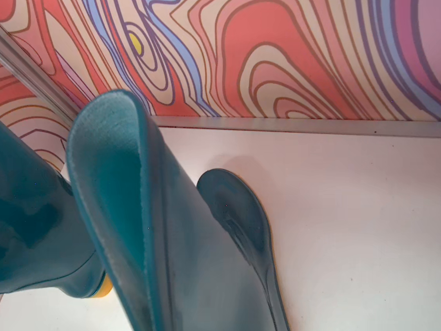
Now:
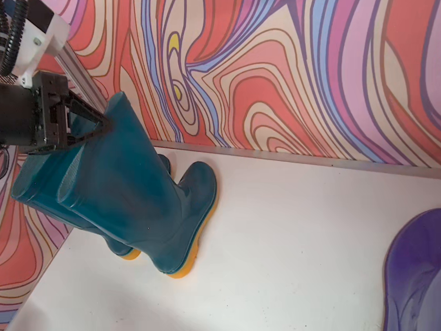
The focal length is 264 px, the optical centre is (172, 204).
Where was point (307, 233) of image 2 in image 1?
[355, 246]
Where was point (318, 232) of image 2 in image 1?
[373, 244]
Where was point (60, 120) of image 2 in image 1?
moved
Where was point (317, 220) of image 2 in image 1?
[367, 223]
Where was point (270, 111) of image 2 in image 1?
[281, 57]
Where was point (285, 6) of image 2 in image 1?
out of view
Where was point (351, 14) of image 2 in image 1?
out of view
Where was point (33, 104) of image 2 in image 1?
moved
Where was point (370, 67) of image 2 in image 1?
out of view
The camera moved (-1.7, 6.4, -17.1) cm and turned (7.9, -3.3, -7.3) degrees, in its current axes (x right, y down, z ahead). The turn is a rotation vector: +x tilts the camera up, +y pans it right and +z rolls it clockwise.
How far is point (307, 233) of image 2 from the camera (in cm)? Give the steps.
Same point in image 1: (355, 246)
Lens distortion: small
With the camera's turn undone = (355, 246) rotated by (-7.9, 3.3, 7.3) degrees = (376, 313)
Disparity in y = 313 - 233 = 80 px
Pixels from centre = 313 - 204 = 109 px
Depth = (focal length * move down - pixels from centre * move ahead) / disparity = (264 * 6.4 - 109 * (-17.1)) / 80 = (1689.6 - (-1863.9)) / 80 = 3553.5 / 80 = 44.4 cm
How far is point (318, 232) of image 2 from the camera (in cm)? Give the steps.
Same point in image 1: (373, 244)
Lens distortion: small
With the camera's turn undone = (373, 244) rotated by (-7.9, 3.3, 7.3) degrees = (397, 314)
Disparity in y = 314 - 232 = 82 px
Pixels from centre = 314 - 204 = 110 px
Depth = (focal length * move down - pixels from centre * move ahead) / disparity = (264 * 6.4 - 110 * (-17.1)) / 82 = (1689.6 - (-1881)) / 82 = 3570.6 / 82 = 43.5 cm
